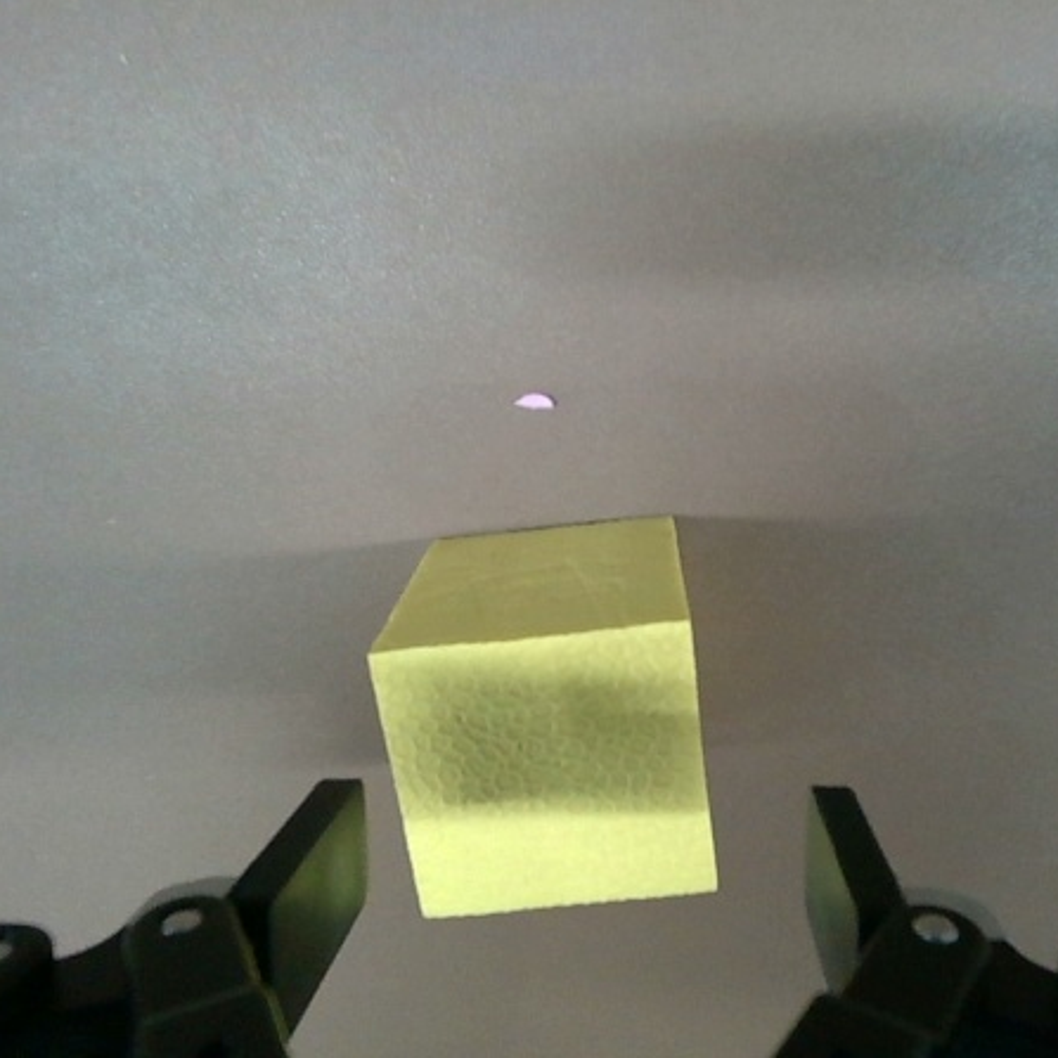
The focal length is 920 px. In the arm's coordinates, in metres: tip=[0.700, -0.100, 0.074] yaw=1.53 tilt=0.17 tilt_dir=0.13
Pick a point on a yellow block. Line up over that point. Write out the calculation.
Yellow block: at (550, 715)
Spot straight below the gripper: (588, 801)
Offset right in the image ≈ -0.007 m
Offset up in the image ≈ 0.019 m
Image right, in the arm's axes = (cos(yaw), sin(yaw)) = (cos(1.53), sin(1.53)) = (0.041, 0.999)
Image up, in the arm's axes = (-sin(yaw), cos(yaw)) = (-0.999, 0.041)
Move = offset right × image right + offset up × image up = -0.007 × (0.041, 0.999) + 0.019 × (-0.999, 0.041) = (-0.019, -0.006) m
Target = tip + move = (0.700, -0.100) + (-0.019, -0.006) = (0.681, -0.106) m
Distance to move = √((-0.019)² + (-0.006)²) = 0.01992 m
Lined up to begin with (within 0.02 m)? 0.01992 < 0.02, so yes
